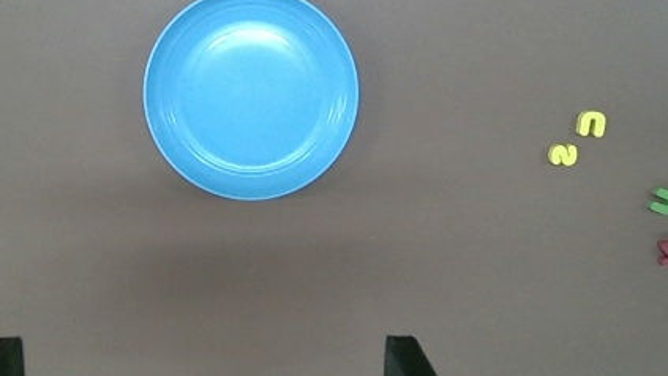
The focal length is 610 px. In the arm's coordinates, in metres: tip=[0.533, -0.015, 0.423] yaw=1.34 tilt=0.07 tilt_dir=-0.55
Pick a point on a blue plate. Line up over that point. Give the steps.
Blue plate: at (251, 84)
Spot straight below the gripper: (244, 114)
Offset right in the image ≈ 0.008 m
Offset up in the image ≈ 0.029 m
Image right, in the arm's axes = (cos(yaw), sin(yaw)) = (cos(1.34), sin(1.34)) = (0.229, 0.973)
Image up, in the arm's axes = (-sin(yaw), cos(yaw)) = (-0.973, 0.229)
Move = offset right * image right + offset up * image up = 0.008 * (0.229, 0.973) + 0.029 * (-0.973, 0.229) = (-0.026, 0.014) m
New position = tip + move = (0.533, -0.015) + (-0.026, 0.014) = (0.507, -0.001) m
Length of the move = sqrt((-0.026)^2 + 0.014^2) = 0.030 m
Lined up before moving (within 0.02 m)? 0.030 >= 0.02, so no
